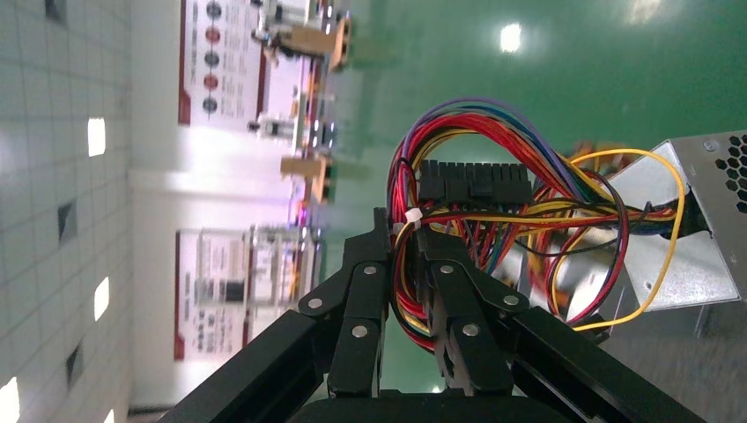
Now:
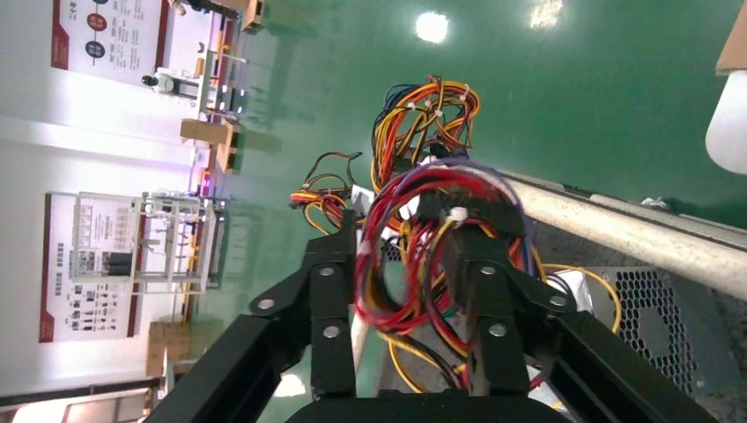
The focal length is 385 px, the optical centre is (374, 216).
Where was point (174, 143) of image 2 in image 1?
[275, 179]
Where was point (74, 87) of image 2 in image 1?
[195, 139]
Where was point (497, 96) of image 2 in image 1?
[607, 109]
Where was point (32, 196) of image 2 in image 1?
[166, 235]
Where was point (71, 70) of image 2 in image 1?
[193, 124]
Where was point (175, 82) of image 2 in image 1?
[274, 125]
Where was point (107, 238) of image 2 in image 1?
[222, 268]
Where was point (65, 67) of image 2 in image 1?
[188, 122]
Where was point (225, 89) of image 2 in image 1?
[316, 126]
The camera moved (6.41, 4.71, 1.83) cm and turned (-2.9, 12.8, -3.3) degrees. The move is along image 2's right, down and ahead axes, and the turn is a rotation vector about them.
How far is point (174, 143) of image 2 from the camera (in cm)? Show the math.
Same point in image 1: (275, 179)
Lens distortion: small
Without the rotation = (275, 179) rotated by (2.9, -12.8, 3.3) degrees = (178, 146)
Disparity in x = 178 − 174 = 4 px, too small to triangulate
Depth by eye ≈ 561.2 cm
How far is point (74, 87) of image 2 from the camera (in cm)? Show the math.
Same point in image 1: (195, 139)
Lens distortion: small
Without the rotation = (195, 139) rotated by (2.9, -12.8, 3.3) degrees = (79, 91)
Disparity in x = 79 − 74 = 5 px, too small to triangulate
Depth by eye ≈ 498.8 cm
